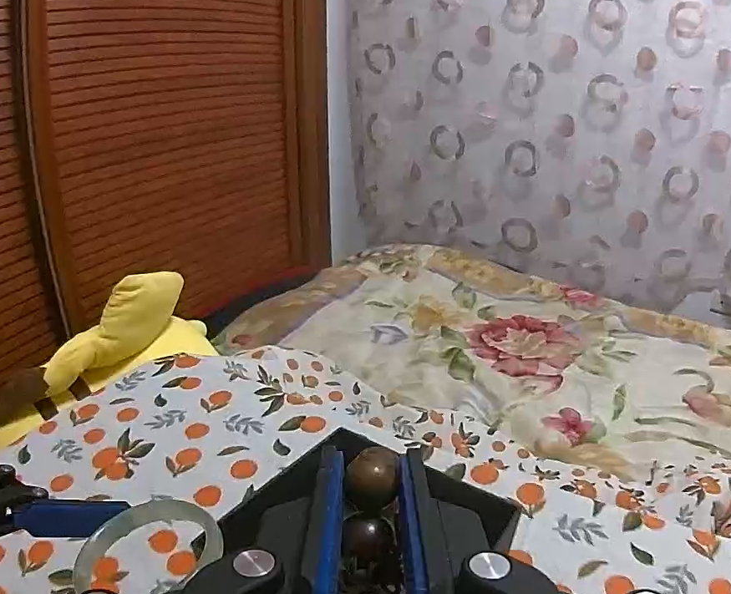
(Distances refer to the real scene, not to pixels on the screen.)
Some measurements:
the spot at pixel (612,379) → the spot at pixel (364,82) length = 5.7 feet
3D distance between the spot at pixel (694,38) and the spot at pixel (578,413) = 5.1 feet
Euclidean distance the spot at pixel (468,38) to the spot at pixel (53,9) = 5.4 feet
